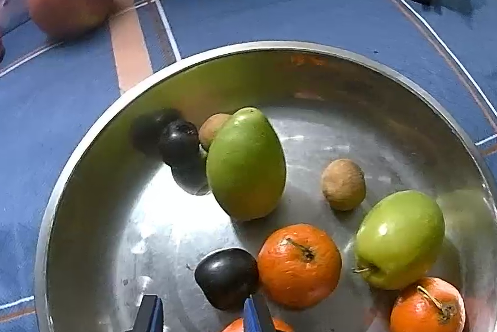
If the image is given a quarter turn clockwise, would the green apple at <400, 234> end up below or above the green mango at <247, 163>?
below
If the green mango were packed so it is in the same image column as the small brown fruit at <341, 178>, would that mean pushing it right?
yes
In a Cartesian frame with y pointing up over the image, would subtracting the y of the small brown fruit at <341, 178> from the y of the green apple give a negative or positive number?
negative
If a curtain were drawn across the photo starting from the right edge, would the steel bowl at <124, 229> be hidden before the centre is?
no
